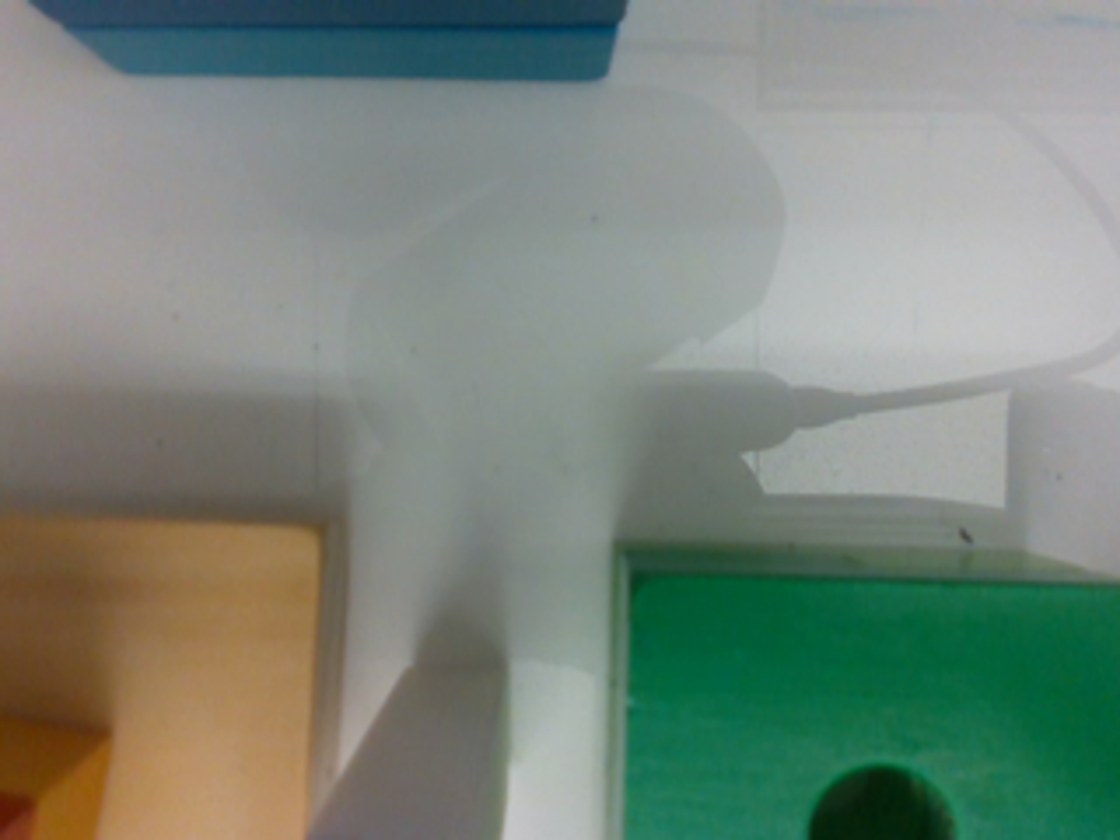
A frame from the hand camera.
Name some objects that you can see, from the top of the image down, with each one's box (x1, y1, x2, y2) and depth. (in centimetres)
- blue block: [70, 28, 616, 80]; 14.1 cm
- light wooden block: [0, 518, 322, 840]; 13.4 cm
- green block with hole: [620, 553, 1120, 840]; 12.5 cm
- orange block: [0, 718, 108, 840]; 11.9 cm

